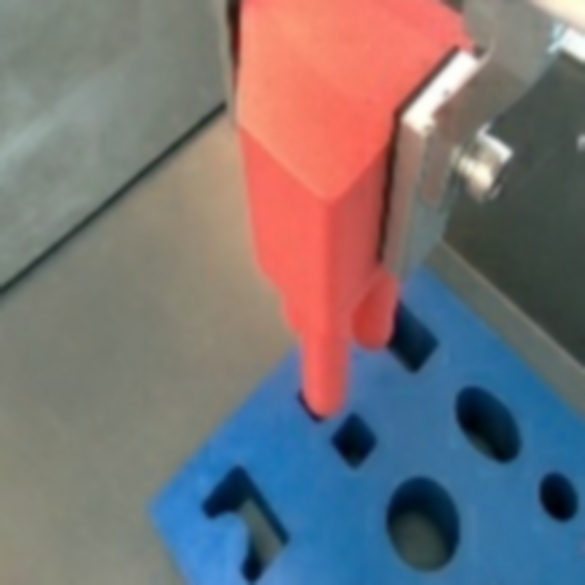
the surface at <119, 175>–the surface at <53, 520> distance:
25.3 centimeters
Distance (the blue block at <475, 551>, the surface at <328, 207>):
26.0 centimeters
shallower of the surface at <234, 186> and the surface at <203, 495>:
the surface at <203, 495>
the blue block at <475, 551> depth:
31.3 centimeters
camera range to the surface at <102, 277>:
48.6 centimeters
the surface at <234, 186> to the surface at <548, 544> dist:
34.5 centimeters
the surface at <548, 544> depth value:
31.1 centimeters
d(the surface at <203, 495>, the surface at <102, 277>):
21.3 centimeters
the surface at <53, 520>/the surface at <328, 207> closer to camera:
the surface at <328, 207>
